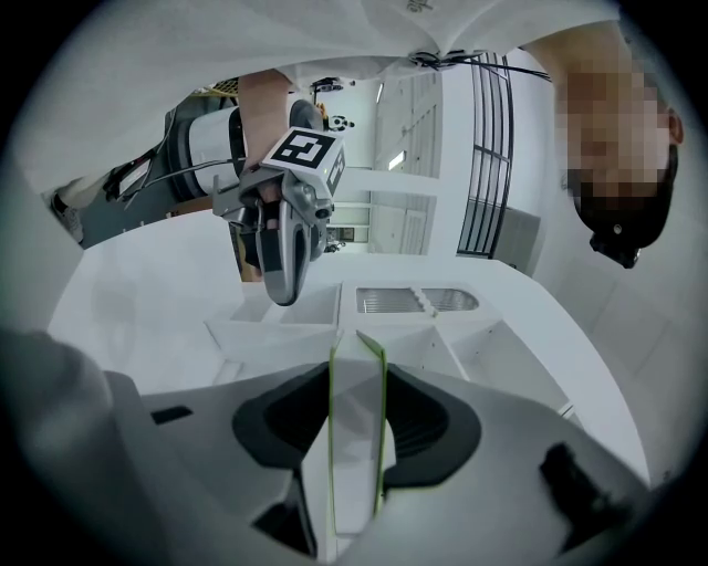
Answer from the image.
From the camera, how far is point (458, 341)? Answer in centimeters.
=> Around 56cm.
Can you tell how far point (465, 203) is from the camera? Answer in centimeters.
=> Around 189cm.
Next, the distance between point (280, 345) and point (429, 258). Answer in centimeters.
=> Around 206cm.
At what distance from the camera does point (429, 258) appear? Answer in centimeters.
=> Around 209cm.
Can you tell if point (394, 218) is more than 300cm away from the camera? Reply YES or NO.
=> YES.
